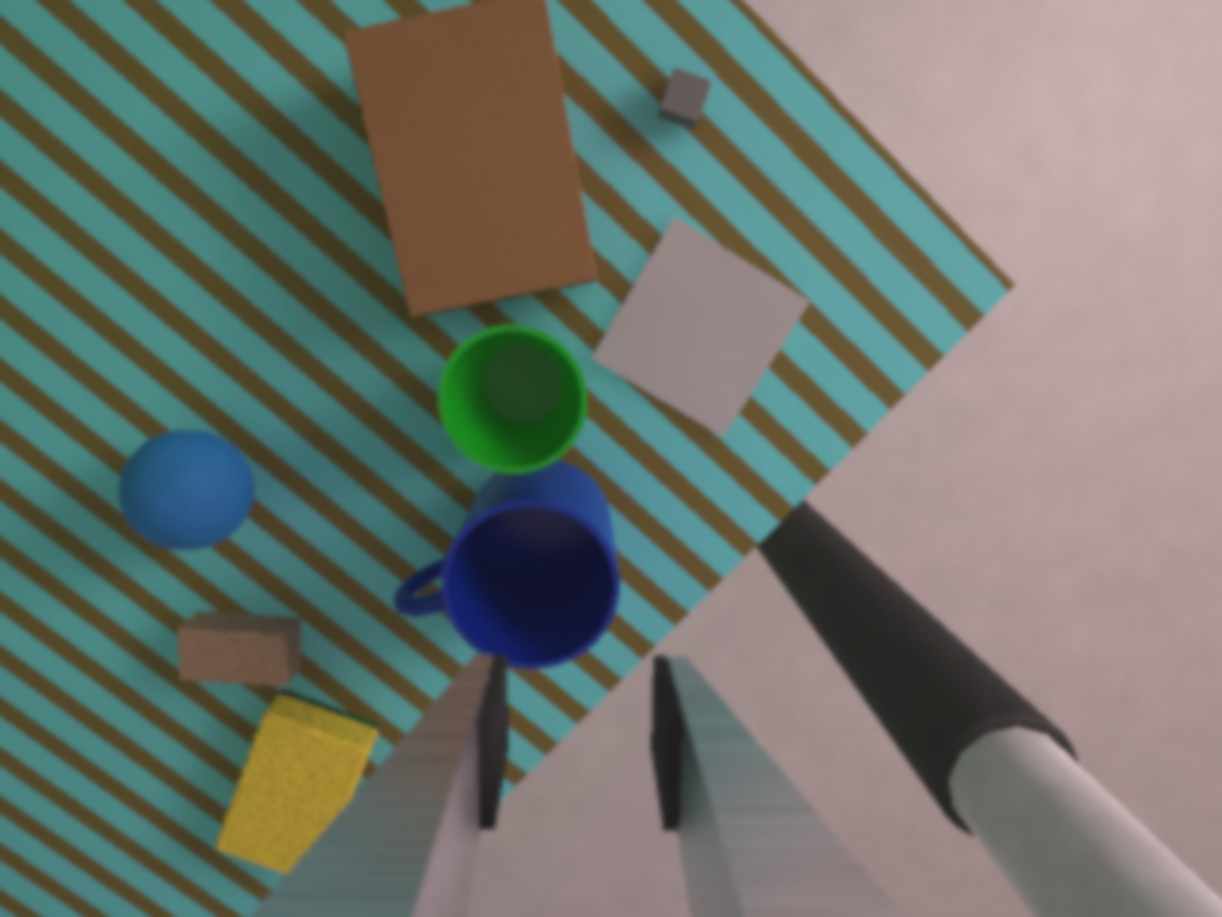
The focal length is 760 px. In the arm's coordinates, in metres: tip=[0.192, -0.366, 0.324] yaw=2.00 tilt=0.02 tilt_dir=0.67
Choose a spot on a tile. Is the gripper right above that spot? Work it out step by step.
Tile: at (699, 328)
Spot straight below the gripper: (579, 415)
Offset right in the image ≈ 0.067 m
Offset up in the image ≈ 0.051 m
Image right, in the arm's axes = (cos(yaw), sin(yaw)) = (cos(2.00), sin(2.00)) = (-0.416, 0.909)
Image up, in the arm's axes = (-sin(yaw), cos(yaw)) = (-0.909, -0.416)
Move = offset right × image right + offset up × image up = 0.067 × (-0.416, 0.909) + 0.051 × (-0.909, -0.416) = (-0.074, 0.040) m
Goal = tip + move = (0.192, -0.366) + (-0.074, 0.040) = (0.118, -0.326) m
Distance to move = √((-0.074)² + 0.040²) = 0.084 m
Lined up (within 0.02 m)? 0.084 ≥ 0.02, so no
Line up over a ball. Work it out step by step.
Ball: at (187, 489)
Spot straight below the gripper: (579, 415)
Offset right in the image ≈ -0.201 m
Offset up in the image ≈ -0.029 m
Image right, in the arm's axes = (cos(yaw), sin(yaw)) = (cos(2.00), sin(2.00)) = (-0.416, 0.909)
Image up, in the arm's axes = (-sin(yaw), cos(yaw)) = (-0.909, -0.416)
Move = offset right × image right + offset up × image up = -0.201 × (-0.416, 0.909) + (-0.029) × (-0.909, -0.416) = (0.110, -0.171) m
Goal = tip + move = (0.192, -0.366) + (0.110, -0.171) = (0.302, -0.537) m
Distance to move = √(0.110² + (-0.171)²) = 0.203 m
Lined up before the move (within 0.02 m)? 0.203 ≥ 0.02, so no
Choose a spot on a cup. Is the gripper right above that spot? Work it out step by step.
Cup: at (513, 400)
Spot straight below the gripper: (579, 415)
Offset right in the image ≈ -0.038 m
Offset up in the image ≈ 0.010 m
Image right, in the arm's axes = (cos(yaw), sin(yaw)) = (cos(2.00), sin(2.00)) = (-0.416, 0.909)
Image up, in the arm's axes = (-sin(yaw), cos(yaw)) = (-0.909, -0.416)
Move = offset right × image right + offset up × image up = -0.038 × (-0.416, 0.909) + 0.010 × (-0.909, -0.416) = (0.007, -0.039) m
Goal = tip + move = (0.192, -0.366) + (0.007, -0.039) = (0.199, -0.405) m
Distance to move = √(0.007² + (-0.039)²) = 0.040 m
Lined up (within 0.02 m)? 0.040 ≥ 0.02, so no
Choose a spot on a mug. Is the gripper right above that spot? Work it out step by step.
Mug: at (525, 570)
Spot straight below the gripper: (579, 415)
Offset right in the image ≈ -0.033 m
Offset up in the image ≈ -0.095 m
Image right, in the arm's axes = (cos(yaw), sin(yaw)) = (cos(2.00), sin(2.00)) = (-0.416, 0.909)
Image up, in the arm's axes = (-sin(yaw), cos(yaw)) = (-0.909, -0.416)
Move = offset right × image right + offset up × image up = -0.033 × (-0.416, 0.909) + (-0.095) × (-0.909, -0.416) = (0.100, 0.010) m
Goal = tip + move = (0.192, -0.366) + (0.100, 0.010) = (0.292, -0.356) m
Distance to move = √(0.100² + 0.010²) = 0.100 m
Lined up (within 0.02 m)? 0.100 ≥ 0.02, so no
